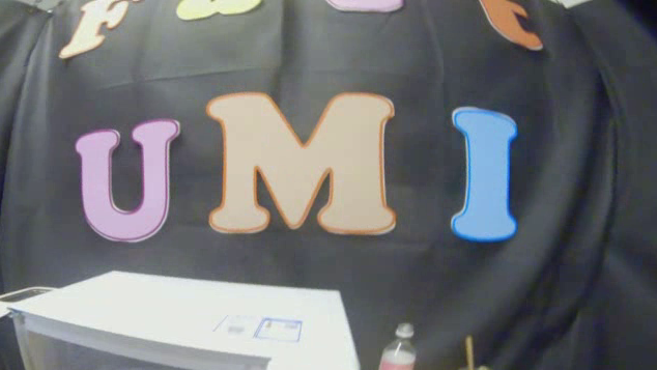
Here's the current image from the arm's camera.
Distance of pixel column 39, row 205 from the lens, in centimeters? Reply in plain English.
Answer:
Looking through the camera, pixel column 39, row 205 is about 62.9 cm away.
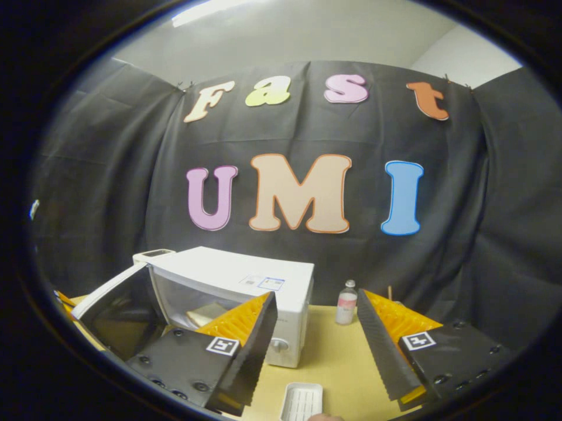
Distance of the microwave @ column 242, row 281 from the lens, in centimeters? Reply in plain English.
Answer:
Looking through the camera, the microwave @ column 242, row 281 is about 38.9 cm away.
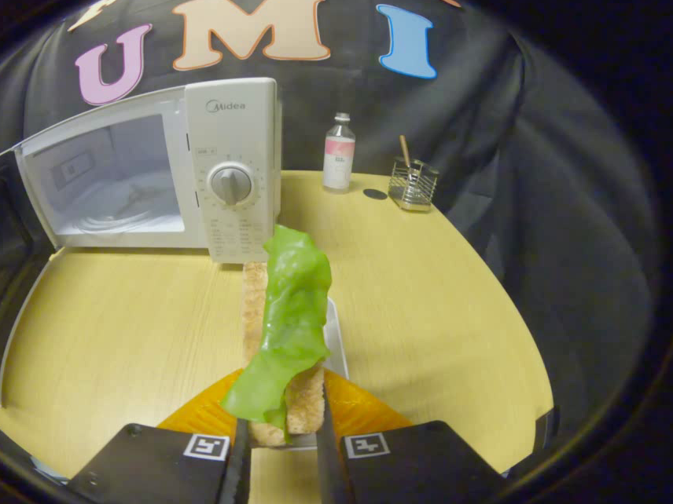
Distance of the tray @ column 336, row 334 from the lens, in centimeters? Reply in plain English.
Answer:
Looking through the camera, the tray @ column 336, row 334 is about 22.5 cm away.
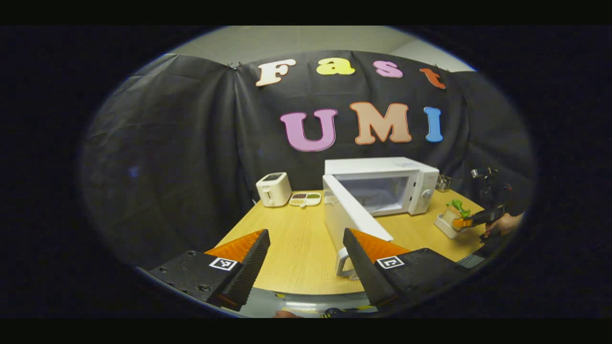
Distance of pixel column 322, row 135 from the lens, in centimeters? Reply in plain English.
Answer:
Looking through the camera, pixel column 322, row 135 is about 77.9 cm away.
